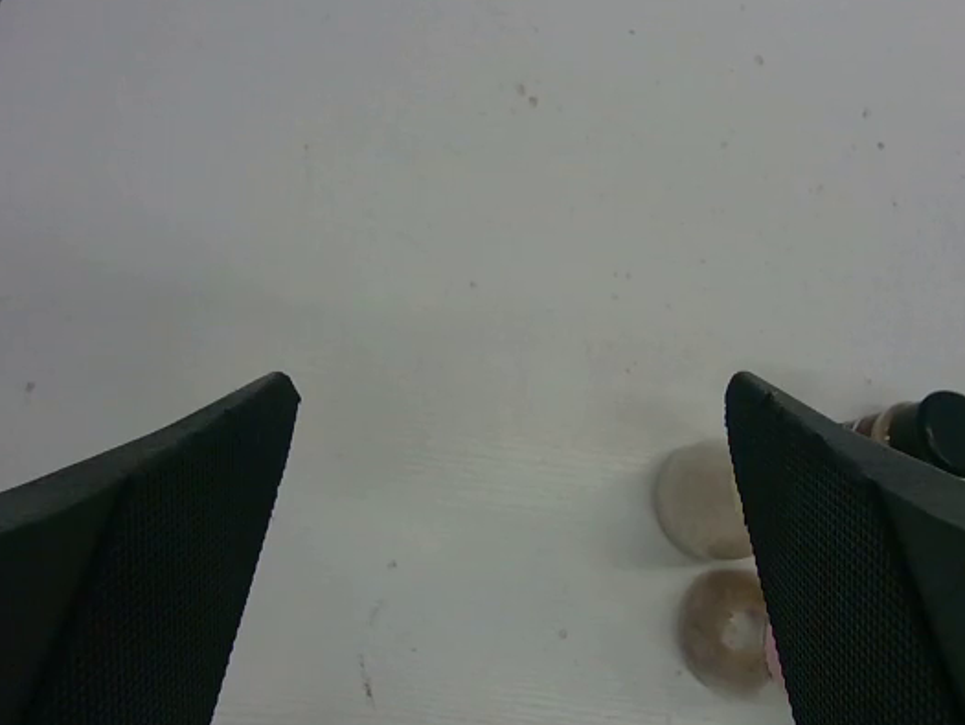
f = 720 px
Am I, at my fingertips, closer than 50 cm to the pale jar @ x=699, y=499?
Yes

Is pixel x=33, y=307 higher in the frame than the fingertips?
Yes

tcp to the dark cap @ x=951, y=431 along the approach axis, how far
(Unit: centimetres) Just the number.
9.4

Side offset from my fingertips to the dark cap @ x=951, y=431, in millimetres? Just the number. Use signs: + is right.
200

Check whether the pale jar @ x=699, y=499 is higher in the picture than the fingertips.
No

